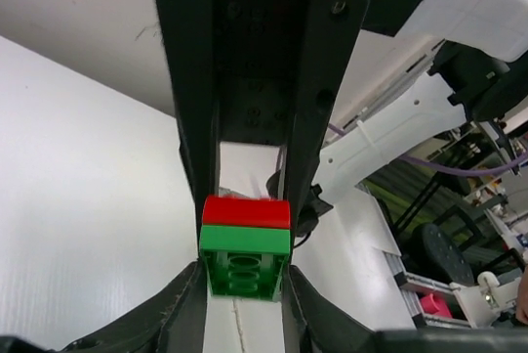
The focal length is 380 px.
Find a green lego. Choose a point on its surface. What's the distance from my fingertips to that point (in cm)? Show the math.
Where the fingertips would meet: at (244, 273), depth ≈ 14.9 cm
Green lego: at (245, 258), depth ≈ 14.0 cm
Forward = object depth - fingertip depth = 14.0 - 14.9 = -0.9 cm
Right of the fingertips ≈ 0.1 cm
Down from the fingertips ≈ -0.6 cm
Distance = √(forward² + right² + down²) = √((-0.9)² + 0.1² + (-0.6)²) = 1.1 cm
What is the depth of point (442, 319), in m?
0.905
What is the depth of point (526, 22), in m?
0.332
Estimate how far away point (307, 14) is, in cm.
14.3
